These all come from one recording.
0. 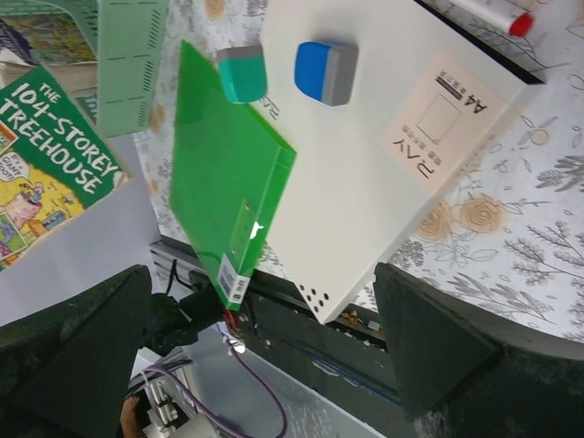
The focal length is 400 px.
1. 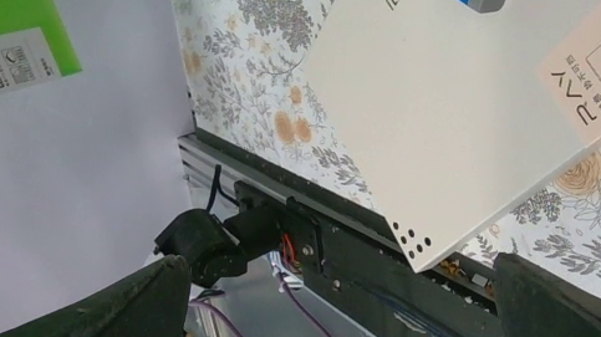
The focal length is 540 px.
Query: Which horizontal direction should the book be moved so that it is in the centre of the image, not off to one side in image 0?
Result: right
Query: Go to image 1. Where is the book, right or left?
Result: right
